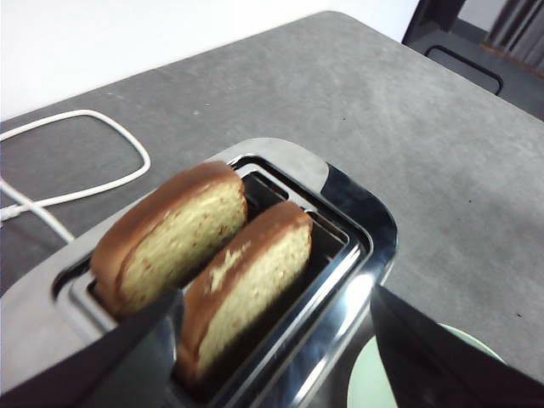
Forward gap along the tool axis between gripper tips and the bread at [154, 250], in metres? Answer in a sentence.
Measured along the approach axis, the fingertips are short of the bread at [154, 250] by 0.08 metres.
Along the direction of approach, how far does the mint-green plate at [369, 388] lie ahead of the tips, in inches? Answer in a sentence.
The approach depth from the fingertips to the mint-green plate at [369, 388] is about 8 inches.
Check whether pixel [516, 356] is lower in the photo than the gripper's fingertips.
Yes.
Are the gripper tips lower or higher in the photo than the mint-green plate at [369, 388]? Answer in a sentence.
In the photo, the gripper tips appear higher than the mint-green plate at [369, 388].
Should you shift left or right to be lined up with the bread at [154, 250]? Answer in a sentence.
Measured against the claw, the bread at [154, 250] lies left.
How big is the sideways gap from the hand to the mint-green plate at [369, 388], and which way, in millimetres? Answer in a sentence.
The off-center distance of the mint-green plate at [369, 388] from the gripper centerline is 89 millimetres to the right.
